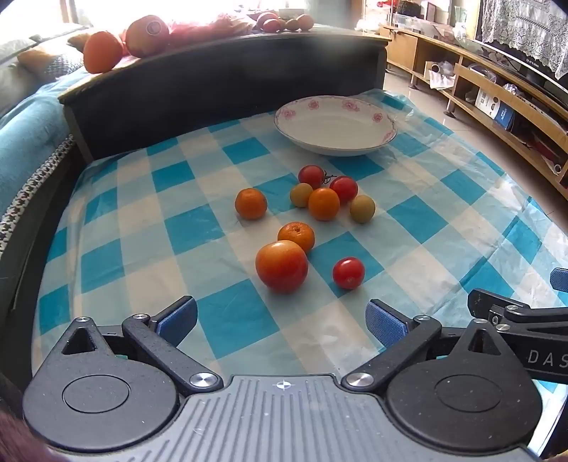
From this view, does the mandarin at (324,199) appear narrower than 0.5 in?
no
For the blue-and-white checked cloth at (151,228), the stationary target, which direction must the mandarin be moved horizontally in the image?
left
Robot gripper fingers open to 0.6 in: is the large red tomato at (280,262) too wide to fit between them?
yes
Pretend the robot grabs the large red tomato at (280,262) and brings it to the blue-and-white checked cloth at (151,228). Does the gripper carry it left or right in the frame?
left
